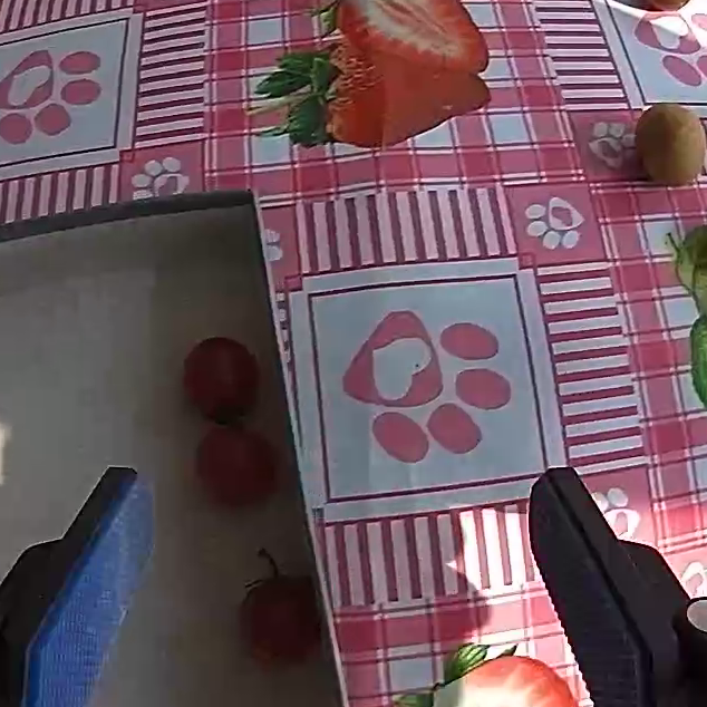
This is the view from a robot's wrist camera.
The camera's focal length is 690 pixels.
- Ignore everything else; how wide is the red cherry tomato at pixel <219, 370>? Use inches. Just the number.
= 0.8
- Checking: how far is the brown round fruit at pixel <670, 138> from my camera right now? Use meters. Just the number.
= 0.201
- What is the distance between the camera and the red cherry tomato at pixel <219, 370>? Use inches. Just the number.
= 7.2
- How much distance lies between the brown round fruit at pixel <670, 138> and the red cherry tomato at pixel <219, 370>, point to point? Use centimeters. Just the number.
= 15.8
